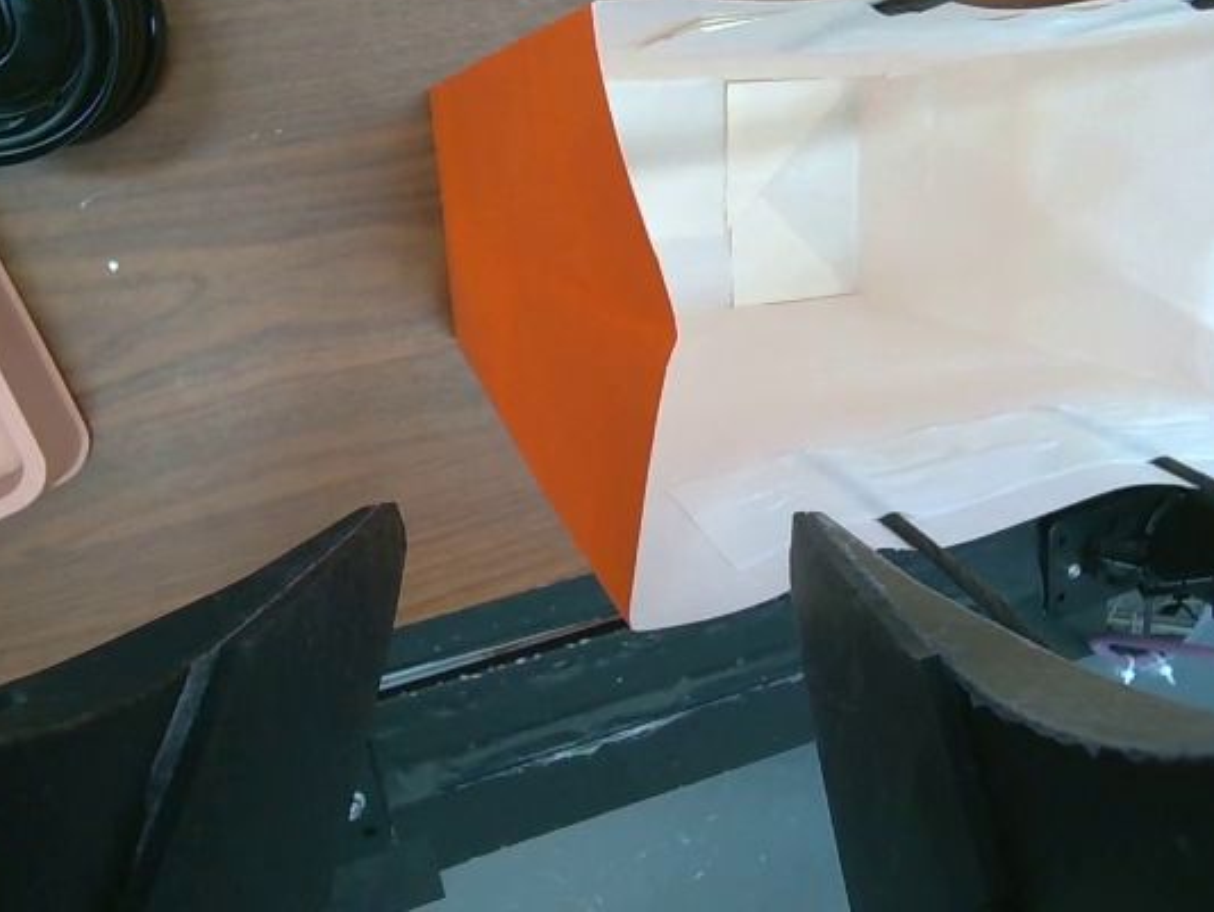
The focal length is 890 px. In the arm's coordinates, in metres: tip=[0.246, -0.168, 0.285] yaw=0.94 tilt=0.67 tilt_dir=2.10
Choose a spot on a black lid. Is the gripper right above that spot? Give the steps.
Black lid: pixel (28, 3)
Going straight down, the gripper lands at: (433, 289)
Error right in the picture ≈ -0.125 m
Error up in the picture ≈ 0.103 m
Picture right, in the arm's axes = (cos(yaw), sin(yaw)) = (cos(0.94), sin(0.94)) = (0.590, 0.808)
Picture up, in the arm's axes = (-sin(yaw), cos(yaw)) = (-0.808, 0.590)
Move = error right × picture right + error up × picture up = -0.125 × (0.590, 0.808) + 0.103 × (-0.808, 0.590) = (-0.157, -0.040) m
Goal = tip + move = (0.246, -0.168) + (-0.157, -0.040) = (0.089, -0.208) m
Length of the move = √((-0.157)² + (-0.040)²) = 0.162 m
Lined up (within 0.02 m)? 0.162 ≥ 0.02, so no
